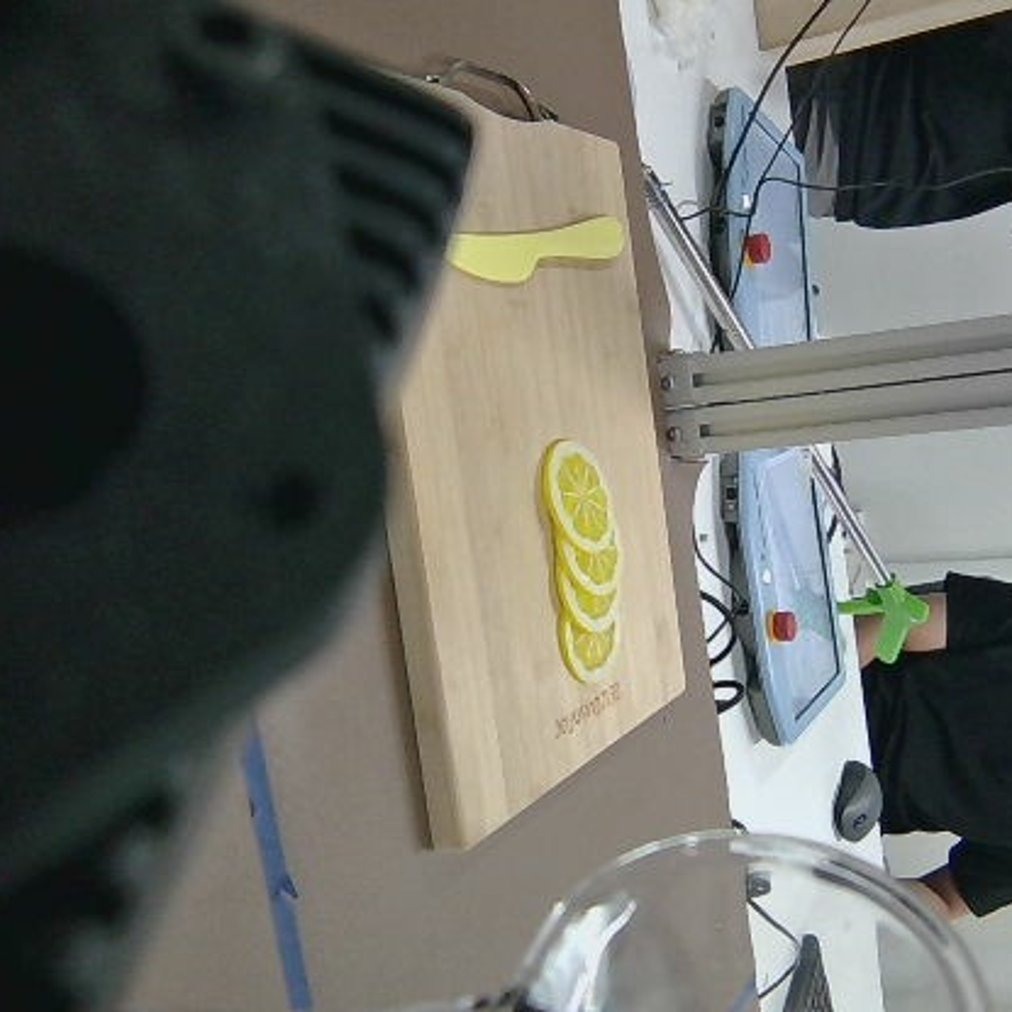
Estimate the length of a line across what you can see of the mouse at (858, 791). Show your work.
Actual size ≈ 9.0 cm
Edges: (858, 762), (858, 840)
Size in pixels = 840 - 762 = 78 px
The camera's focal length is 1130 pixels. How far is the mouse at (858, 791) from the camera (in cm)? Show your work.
Depth = focal length * actual size / size in pixels = 1130 * 9.0 / 78 = 130.4 cm
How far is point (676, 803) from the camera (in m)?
0.702
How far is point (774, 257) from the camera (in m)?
1.152
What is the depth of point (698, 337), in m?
1.027
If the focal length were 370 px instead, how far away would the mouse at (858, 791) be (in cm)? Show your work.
Depth = focal length * actual size / size in pixels = 370 * 9.0 / 78 = 42.7 cm
